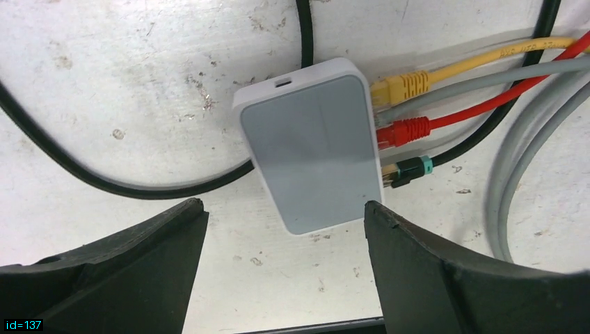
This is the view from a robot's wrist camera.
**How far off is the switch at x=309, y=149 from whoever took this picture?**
Approx. 16.6cm

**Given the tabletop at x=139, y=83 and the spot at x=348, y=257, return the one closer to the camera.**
The tabletop at x=139, y=83

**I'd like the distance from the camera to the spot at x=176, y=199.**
Approx. 21.7cm

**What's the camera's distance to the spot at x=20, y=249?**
Approx. 23.5cm

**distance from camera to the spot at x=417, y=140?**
Approx. 20.0cm

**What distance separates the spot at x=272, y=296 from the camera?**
Approx. 28.5cm

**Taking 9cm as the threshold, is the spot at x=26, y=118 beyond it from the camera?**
Yes

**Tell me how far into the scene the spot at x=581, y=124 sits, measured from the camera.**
Approx. 20.1cm

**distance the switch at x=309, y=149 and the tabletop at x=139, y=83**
Approx. 10.4cm

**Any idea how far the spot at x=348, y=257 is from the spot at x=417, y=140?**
Approx. 11.7cm

